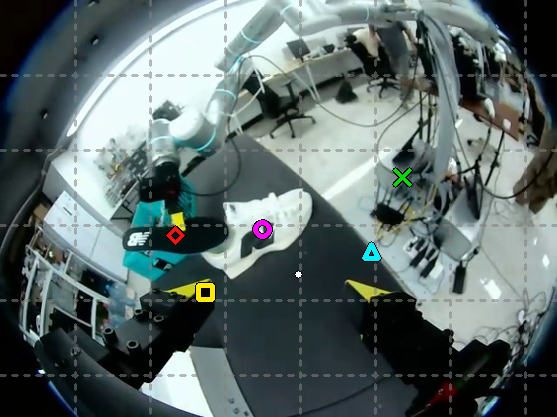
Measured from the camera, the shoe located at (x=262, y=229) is 39.5 centimetres away.
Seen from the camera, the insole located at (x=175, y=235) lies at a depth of 34.9 centimetres.
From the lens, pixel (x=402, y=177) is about 86.9 centimetres away.
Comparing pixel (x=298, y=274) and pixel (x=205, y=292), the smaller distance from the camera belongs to pixel (x=205, y=292).
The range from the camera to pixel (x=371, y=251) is 33.1 centimetres.
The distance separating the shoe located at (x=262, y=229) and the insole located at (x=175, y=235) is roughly 19.3 centimetres.
